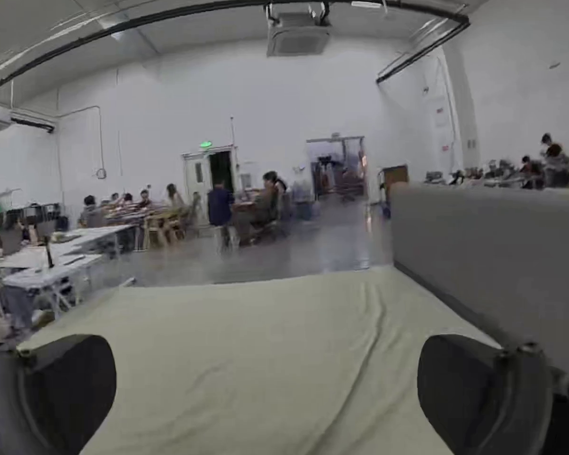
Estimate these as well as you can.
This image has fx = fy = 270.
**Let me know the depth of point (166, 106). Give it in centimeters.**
Point (166, 106) has a depth from the camera of 643cm.

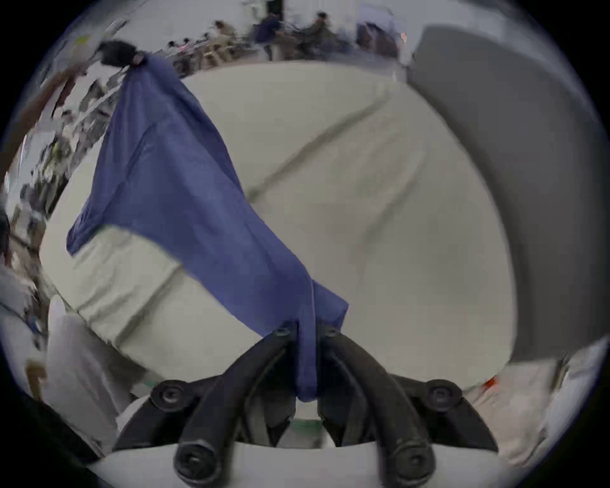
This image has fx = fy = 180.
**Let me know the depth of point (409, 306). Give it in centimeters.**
Point (409, 306) has a depth from the camera of 24cm.

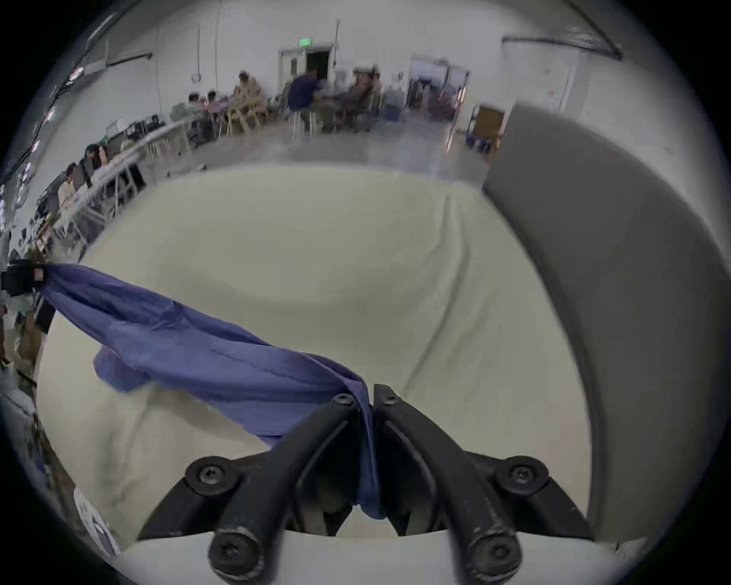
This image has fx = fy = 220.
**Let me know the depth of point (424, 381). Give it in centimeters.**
Point (424, 381) has a depth from the camera of 34cm.

